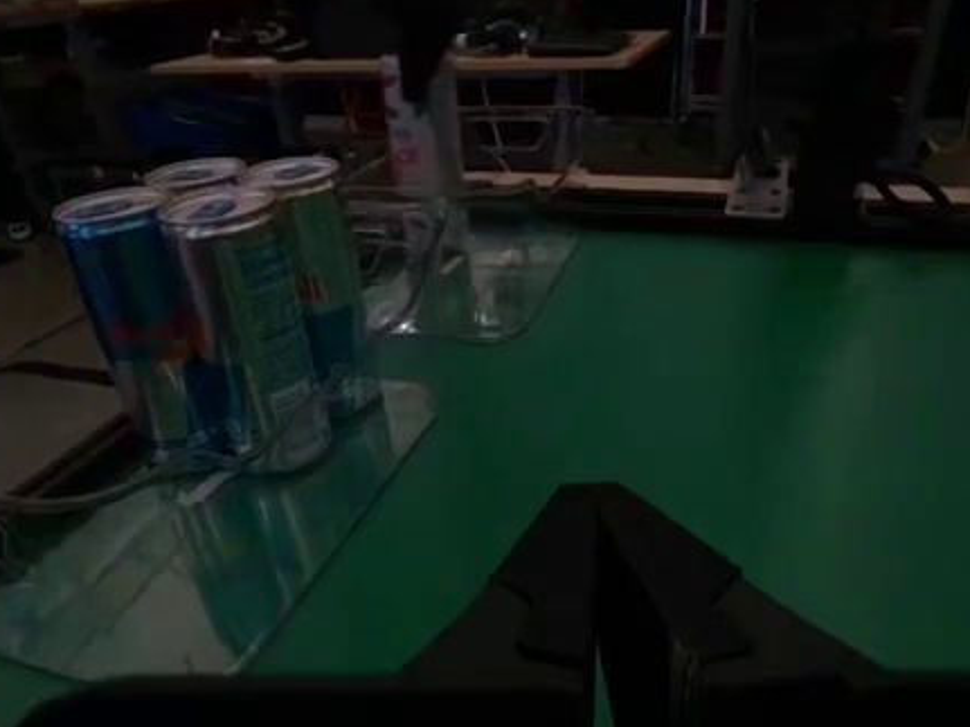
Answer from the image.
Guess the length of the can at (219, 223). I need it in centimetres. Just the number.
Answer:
14.1
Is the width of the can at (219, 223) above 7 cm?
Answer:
no
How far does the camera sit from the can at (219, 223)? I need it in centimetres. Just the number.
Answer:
31.7
